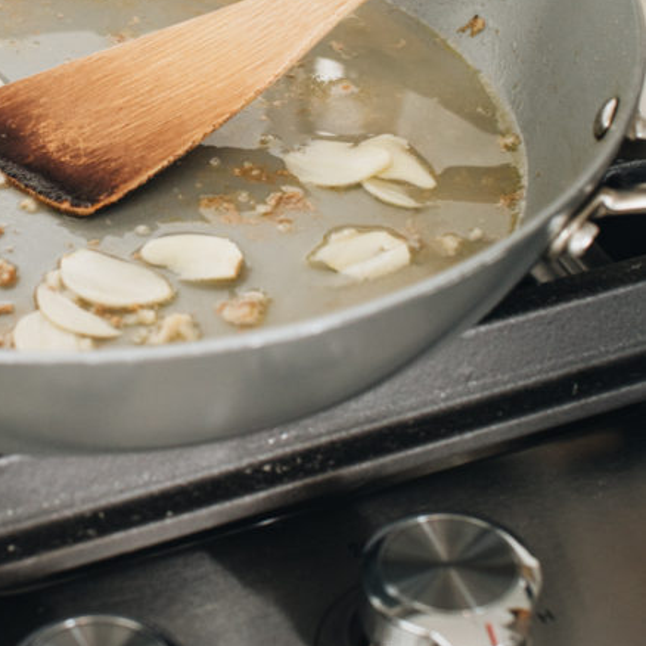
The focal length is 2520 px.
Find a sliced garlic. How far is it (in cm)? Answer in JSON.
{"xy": [112, 280], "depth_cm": 65.3}
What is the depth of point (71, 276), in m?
0.654
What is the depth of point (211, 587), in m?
0.597
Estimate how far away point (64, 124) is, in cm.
69.7
